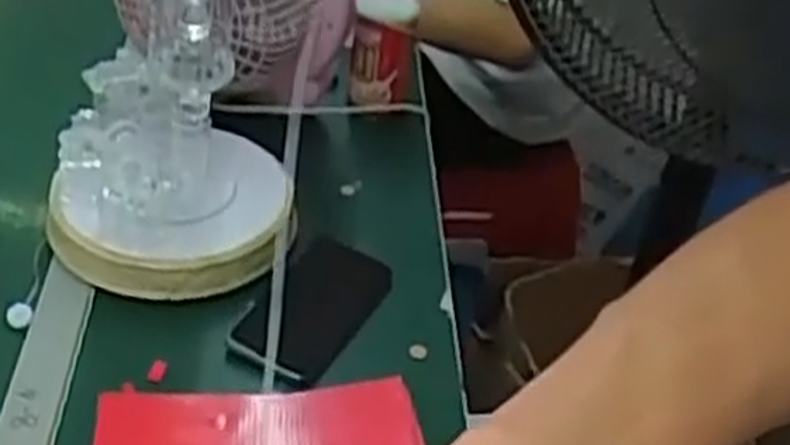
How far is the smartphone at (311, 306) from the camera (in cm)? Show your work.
Edges: (355, 249), (258, 368)
Physical size parallel to the image plane ≈ 12.6 cm
Apparent size = √((355 - 258)² + (368 - 249)²) = 154 px
Focal length ≈ 1100 px
Depth = focal length · physical size / apparent size = 1100 · 12.6 / 154 = 90.0 cm
